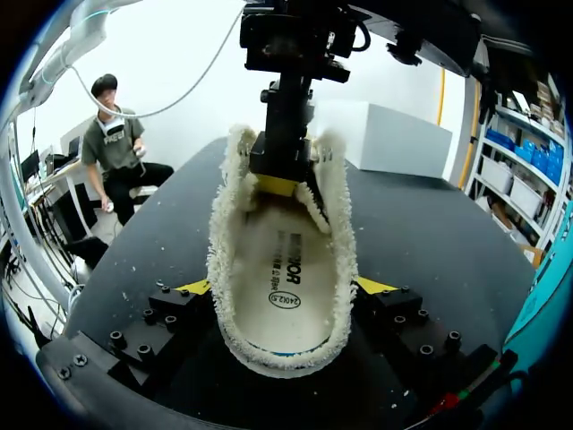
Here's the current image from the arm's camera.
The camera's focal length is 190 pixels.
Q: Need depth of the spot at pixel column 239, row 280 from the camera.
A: roughly 10.3cm
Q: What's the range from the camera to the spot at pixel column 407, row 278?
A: roughly 13.8cm
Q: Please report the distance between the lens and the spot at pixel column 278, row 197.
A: roughly 17.9cm
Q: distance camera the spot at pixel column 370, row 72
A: roughly 105.5cm
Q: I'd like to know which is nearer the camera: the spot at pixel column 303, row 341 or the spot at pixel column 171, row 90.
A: the spot at pixel column 303, row 341
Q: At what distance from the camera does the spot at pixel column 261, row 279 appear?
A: roughly 10.8cm
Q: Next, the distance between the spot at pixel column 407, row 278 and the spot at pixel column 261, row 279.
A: roughly 12.7cm
